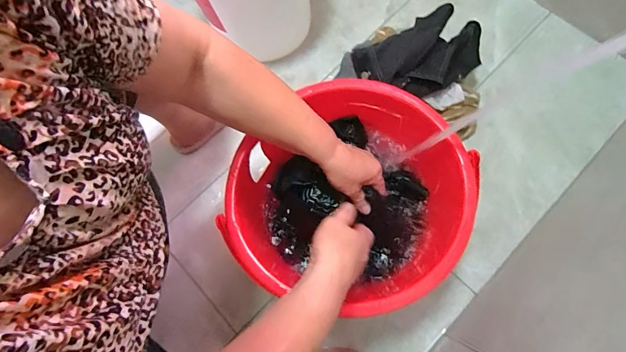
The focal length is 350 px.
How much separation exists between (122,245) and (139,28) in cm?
19.2

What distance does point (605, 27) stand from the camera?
881 mm

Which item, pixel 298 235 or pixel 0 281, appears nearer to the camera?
pixel 0 281

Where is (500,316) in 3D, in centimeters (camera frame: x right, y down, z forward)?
(34.1, 25.5, 63.2)

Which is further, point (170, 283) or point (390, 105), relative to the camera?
point (170, 283)

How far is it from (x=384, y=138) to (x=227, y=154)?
39.6cm

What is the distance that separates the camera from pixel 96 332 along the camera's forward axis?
9.08 inches

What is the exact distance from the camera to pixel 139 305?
11.55 inches

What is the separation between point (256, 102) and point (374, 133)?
270 mm

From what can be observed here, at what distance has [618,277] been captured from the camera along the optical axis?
1.357 ft

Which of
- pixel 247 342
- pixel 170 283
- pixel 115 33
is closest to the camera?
pixel 115 33

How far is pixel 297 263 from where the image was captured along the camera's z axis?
0.596 meters

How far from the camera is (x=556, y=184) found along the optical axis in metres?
0.811

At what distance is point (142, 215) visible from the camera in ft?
1.142

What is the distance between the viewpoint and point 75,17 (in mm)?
222

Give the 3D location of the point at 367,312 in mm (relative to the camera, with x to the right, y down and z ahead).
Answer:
(71, 176, 447)

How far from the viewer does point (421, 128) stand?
55.5cm

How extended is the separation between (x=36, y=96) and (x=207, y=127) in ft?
2.021

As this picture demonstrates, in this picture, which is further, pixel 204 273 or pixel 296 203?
pixel 204 273

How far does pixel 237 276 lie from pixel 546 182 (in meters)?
0.756

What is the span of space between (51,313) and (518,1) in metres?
1.155

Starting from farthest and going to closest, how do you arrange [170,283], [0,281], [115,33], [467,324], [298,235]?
[170,283]
[467,324]
[298,235]
[115,33]
[0,281]

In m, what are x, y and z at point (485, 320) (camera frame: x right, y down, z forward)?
(0.326, 0.274, 0.657)
